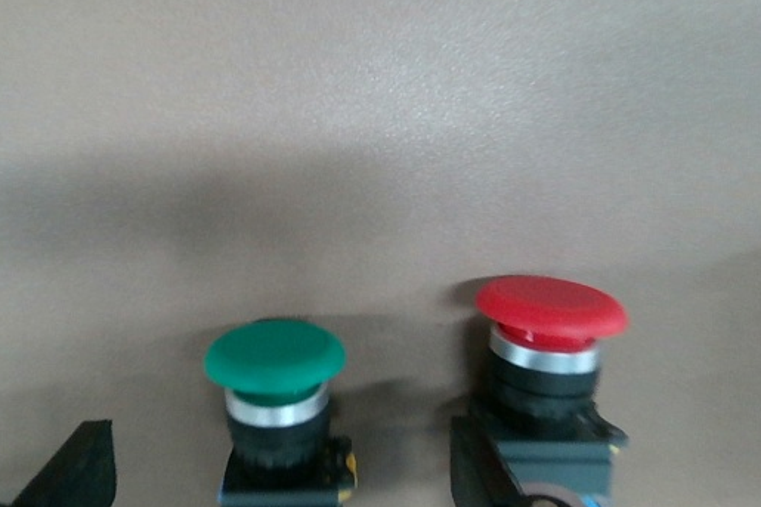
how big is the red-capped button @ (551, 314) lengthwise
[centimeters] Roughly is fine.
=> roughly 4 centimeters
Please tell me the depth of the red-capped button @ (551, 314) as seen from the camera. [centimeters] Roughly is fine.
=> roughly 15 centimeters
